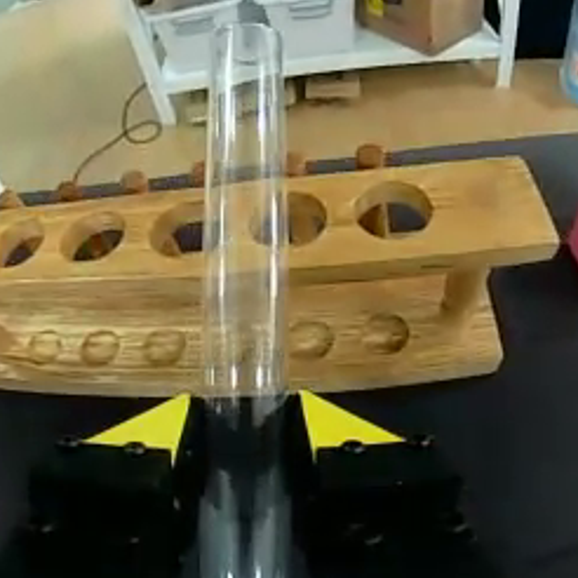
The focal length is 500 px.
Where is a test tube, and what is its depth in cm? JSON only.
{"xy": [245, 506], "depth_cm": 9.2}
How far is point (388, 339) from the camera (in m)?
0.18
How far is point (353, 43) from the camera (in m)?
1.42
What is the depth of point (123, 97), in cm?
185.0
